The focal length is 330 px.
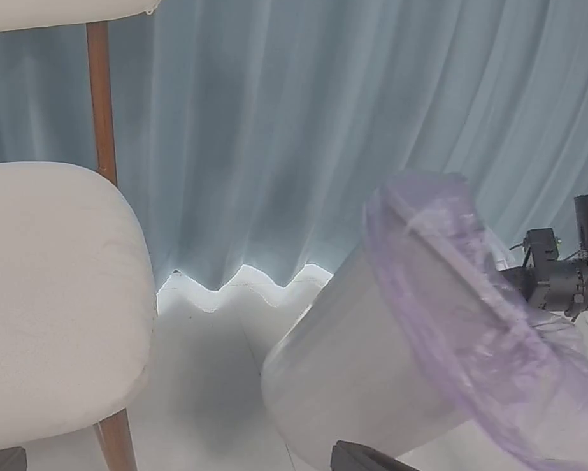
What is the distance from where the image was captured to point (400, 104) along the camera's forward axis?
2.679 feet

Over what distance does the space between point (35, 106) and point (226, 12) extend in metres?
0.40

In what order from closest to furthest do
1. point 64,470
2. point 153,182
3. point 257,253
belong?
point 64,470 < point 153,182 < point 257,253

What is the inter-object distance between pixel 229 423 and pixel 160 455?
0.16 metres

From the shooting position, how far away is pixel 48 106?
0.48 m

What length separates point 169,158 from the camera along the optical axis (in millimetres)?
703

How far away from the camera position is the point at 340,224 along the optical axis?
105.6cm

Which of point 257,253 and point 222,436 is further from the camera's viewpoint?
point 257,253

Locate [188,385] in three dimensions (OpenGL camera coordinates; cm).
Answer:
(-22.2, -33.6, -66.2)

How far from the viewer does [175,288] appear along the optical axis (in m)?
0.94

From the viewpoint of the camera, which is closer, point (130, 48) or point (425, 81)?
point (130, 48)

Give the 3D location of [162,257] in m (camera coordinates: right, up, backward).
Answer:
(-0.336, -0.054, -0.813)

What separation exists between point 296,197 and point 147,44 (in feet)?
1.71

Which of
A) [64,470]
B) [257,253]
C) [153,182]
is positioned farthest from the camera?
[257,253]

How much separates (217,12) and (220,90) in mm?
159

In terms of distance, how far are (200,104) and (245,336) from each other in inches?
22.89

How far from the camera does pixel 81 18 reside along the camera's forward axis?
0.984 ft

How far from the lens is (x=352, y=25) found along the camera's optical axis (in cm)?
65.2

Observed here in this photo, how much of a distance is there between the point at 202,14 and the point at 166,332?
2.431 feet

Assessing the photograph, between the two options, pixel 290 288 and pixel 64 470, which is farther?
pixel 290 288

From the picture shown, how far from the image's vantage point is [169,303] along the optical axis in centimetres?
87.7

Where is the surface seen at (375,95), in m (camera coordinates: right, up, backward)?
(0.201, 0.323, -0.786)

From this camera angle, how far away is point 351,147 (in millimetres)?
796
